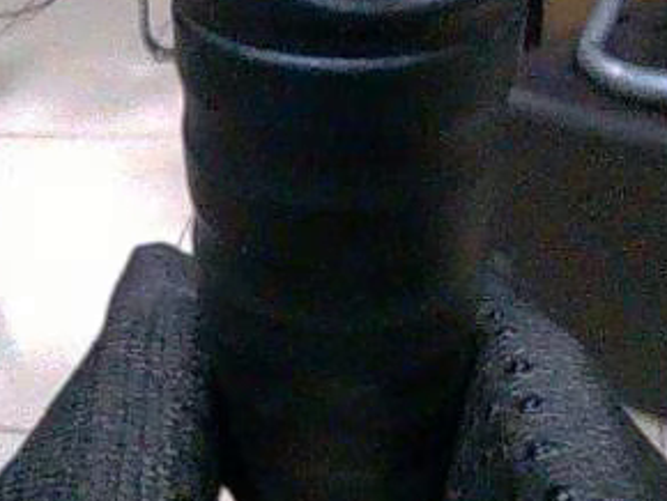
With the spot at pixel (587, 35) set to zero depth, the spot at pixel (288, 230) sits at -27.4 inches.
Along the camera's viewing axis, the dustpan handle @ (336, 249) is 2.6 inches out.
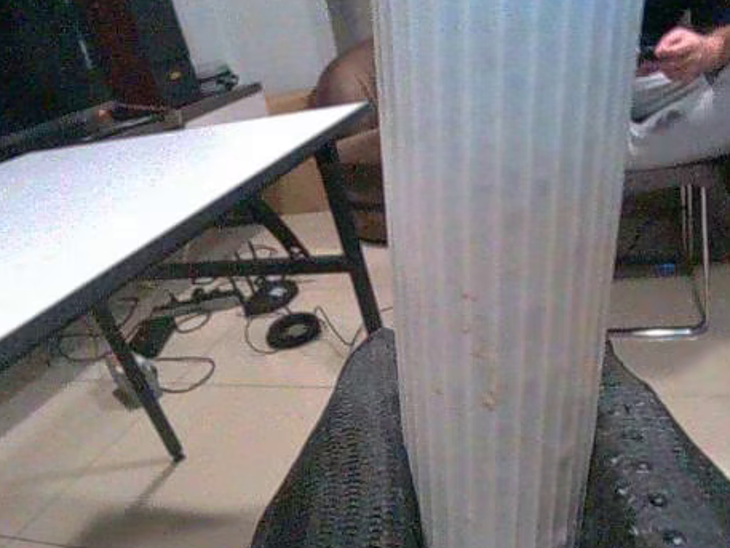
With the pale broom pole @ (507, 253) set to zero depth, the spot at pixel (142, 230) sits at 22.8 inches.
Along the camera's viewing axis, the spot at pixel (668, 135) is 46.0 inches out.
